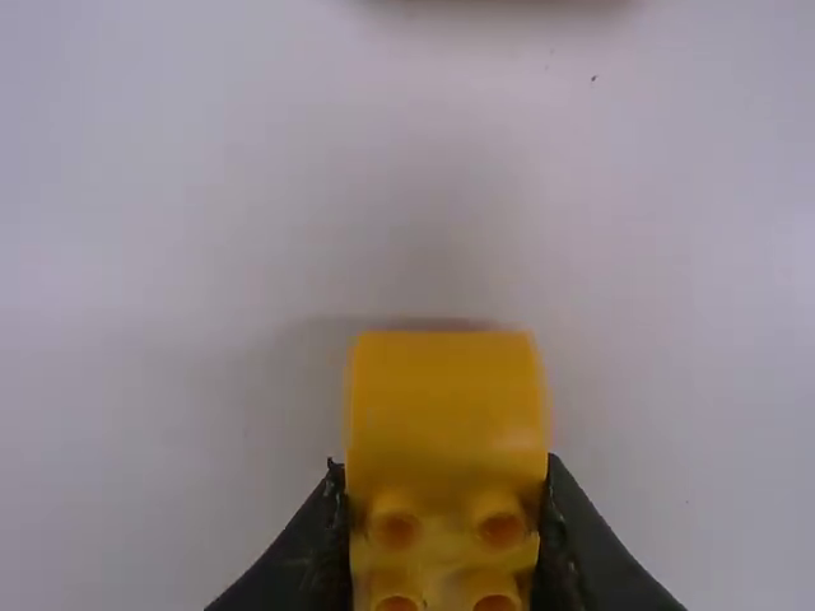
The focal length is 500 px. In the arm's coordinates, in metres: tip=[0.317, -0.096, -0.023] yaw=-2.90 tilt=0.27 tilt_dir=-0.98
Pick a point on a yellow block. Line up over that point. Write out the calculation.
Yellow block: at (446, 401)
Going straight down, the gripper lands at: (421, 490)
Gap right in the image ≈ 0.006 m
Gap up in the image ≈ 0.023 m
Image right, in the arm's axes = (cos(yaw), sin(yaw)) = (cos(-2.90), sin(-2.90)) = (-0.971, -0.239)
Image up, in the arm's axes = (-sin(yaw), cos(yaw)) = (0.239, -0.971)
Move = gap right * image right + gap up * image up = 0.006 * (-0.971, -0.239) + 0.023 * (0.239, -0.971) = (0.000, -0.024) m
Target = tip + move = (0.317, -0.096) + (0.000, -0.024) = (0.317, -0.120) m
Distance to move = sqrt(0.000^2 + (-0.024)^2) = 0.024 m
Lined up before the move (within 0.02 m)? 0.024 >= 0.02, so no
